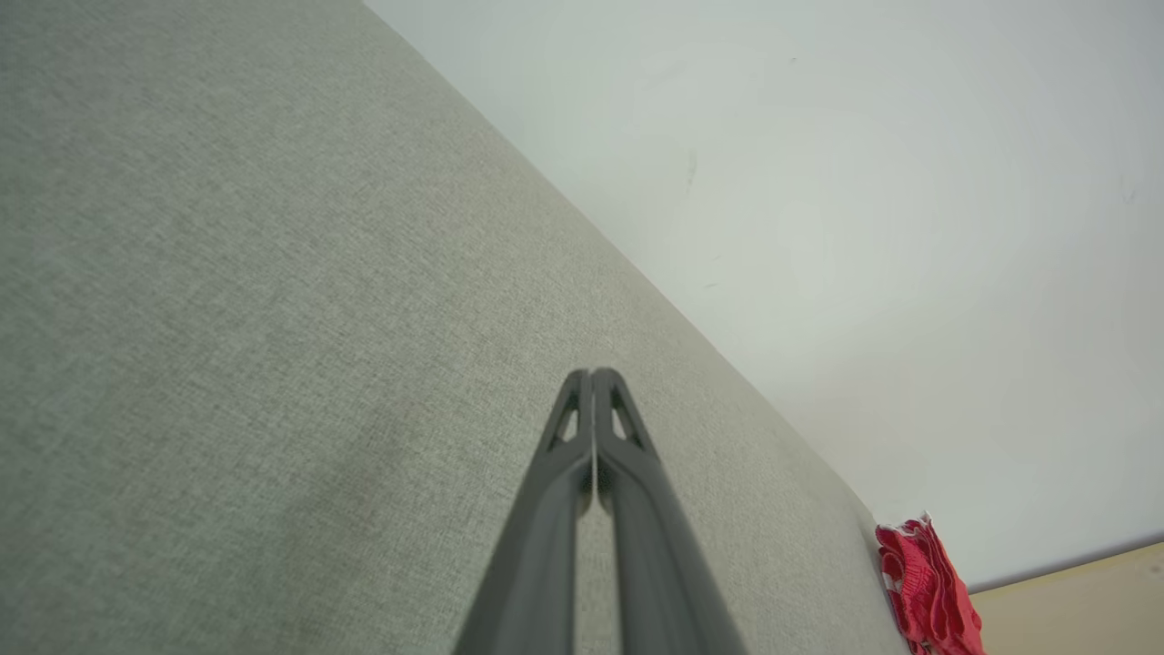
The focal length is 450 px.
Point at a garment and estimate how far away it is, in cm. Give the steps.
Pixel: (928, 587)
Opposite edges: (891, 603), (961, 580)
Span in the image = sqrt((961 - 891)^2 + (603 - 580)^2) = 74 px
Actual span ≈ 7.1 cm
Distance from the camera = focal length * actual span / span in the image = 450 * 7.1 / 74 = 43.2 cm
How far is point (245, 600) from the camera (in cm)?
10.6
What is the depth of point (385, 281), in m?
0.184
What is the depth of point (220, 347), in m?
0.129
